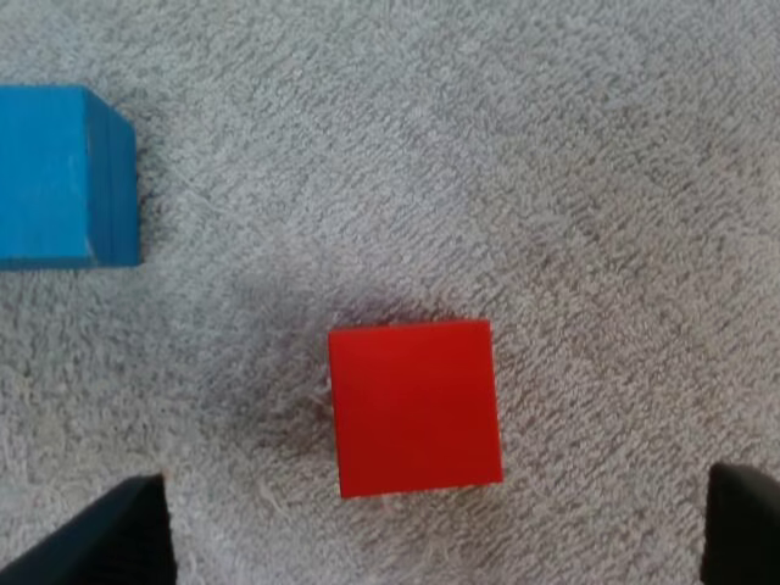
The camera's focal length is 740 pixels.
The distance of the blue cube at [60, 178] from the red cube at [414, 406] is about 93 mm.
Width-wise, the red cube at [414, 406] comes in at 40 mm.
